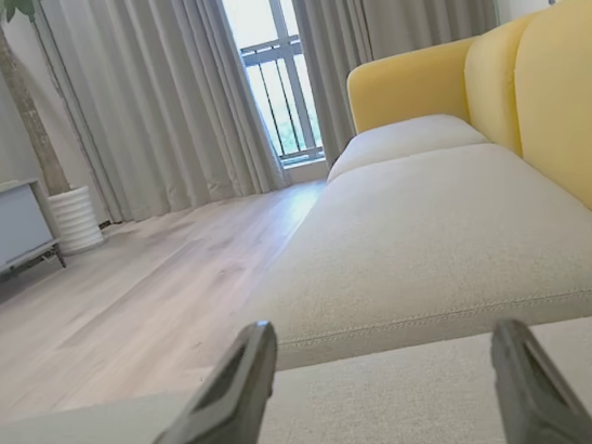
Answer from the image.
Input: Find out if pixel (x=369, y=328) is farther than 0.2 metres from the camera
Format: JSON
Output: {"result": true}
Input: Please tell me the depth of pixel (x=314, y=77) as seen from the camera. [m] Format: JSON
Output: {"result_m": 3.7}
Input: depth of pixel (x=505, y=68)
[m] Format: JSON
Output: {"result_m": 1.6}
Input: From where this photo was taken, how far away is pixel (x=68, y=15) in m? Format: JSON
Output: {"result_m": 3.9}
